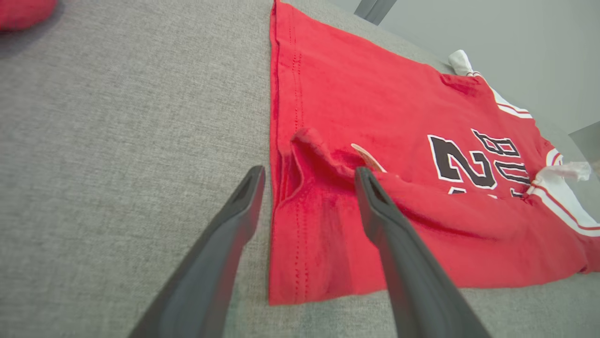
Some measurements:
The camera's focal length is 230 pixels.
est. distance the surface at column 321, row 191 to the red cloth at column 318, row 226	2.1 cm
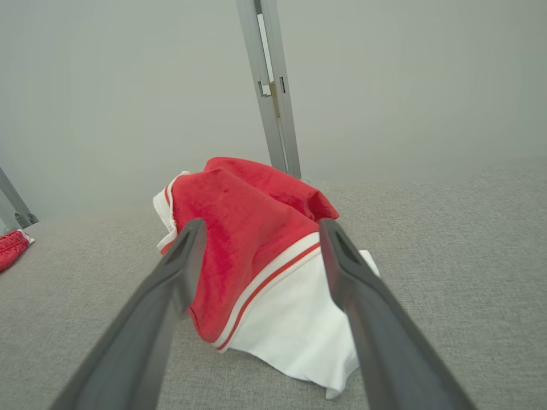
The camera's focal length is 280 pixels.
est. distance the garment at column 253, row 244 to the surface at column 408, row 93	59.3 cm
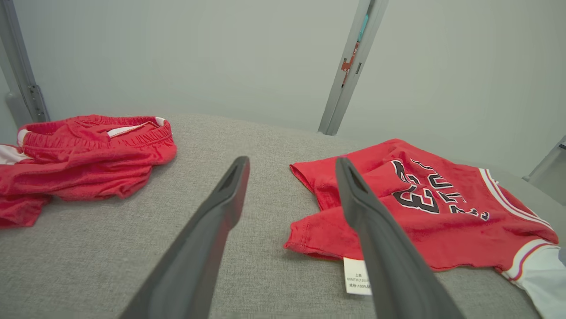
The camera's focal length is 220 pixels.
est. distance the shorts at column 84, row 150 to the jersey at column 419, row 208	41.1 cm
